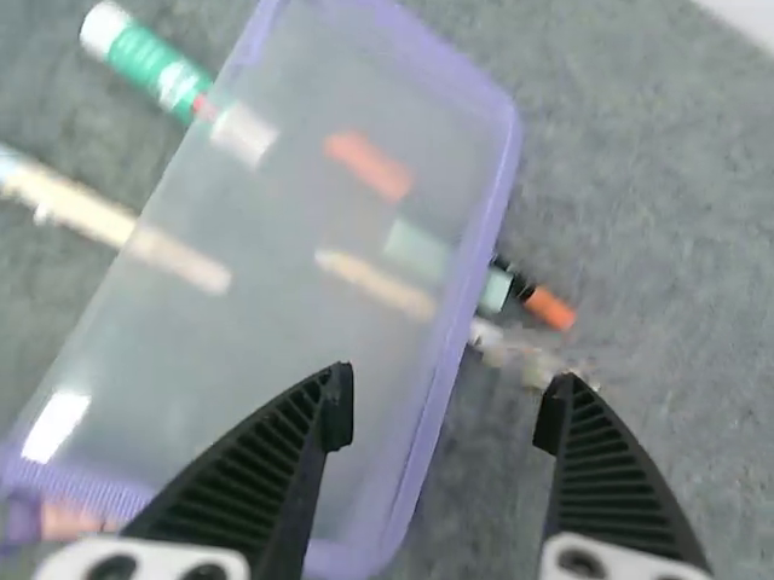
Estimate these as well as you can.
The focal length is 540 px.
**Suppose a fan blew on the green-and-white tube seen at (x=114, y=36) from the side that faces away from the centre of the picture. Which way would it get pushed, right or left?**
right

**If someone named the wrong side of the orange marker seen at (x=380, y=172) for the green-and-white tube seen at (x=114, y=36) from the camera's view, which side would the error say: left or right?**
right

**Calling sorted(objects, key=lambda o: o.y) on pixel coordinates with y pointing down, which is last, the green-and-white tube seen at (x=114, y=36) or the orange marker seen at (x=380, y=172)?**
the orange marker

